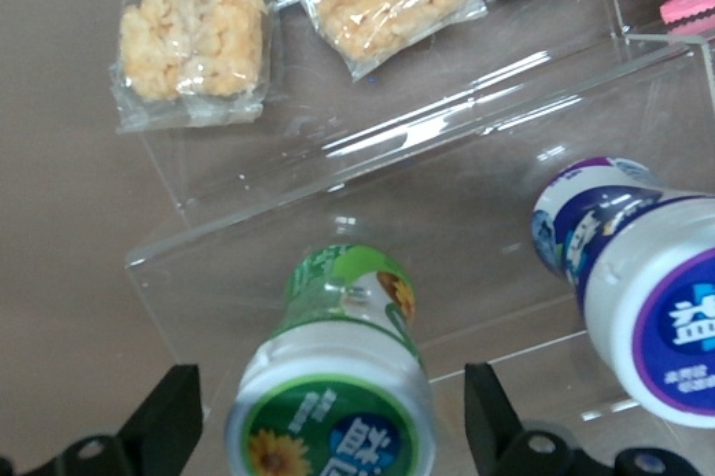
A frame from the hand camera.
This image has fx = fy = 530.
Looking at this photo, which side of the green gum holds the blue-lidded bottle located at (673, 283), right or left?
=> Right.
With y measured downward from the top of the image, whose center has the higher y number, the green gum or the blue-lidded bottle located at (673, 283)?
=> The green gum.
If the image is rotated 180 degrees, which side of the blue-lidded bottle located at (673, 283) does the green gum end up on: left or right?
=> Right.
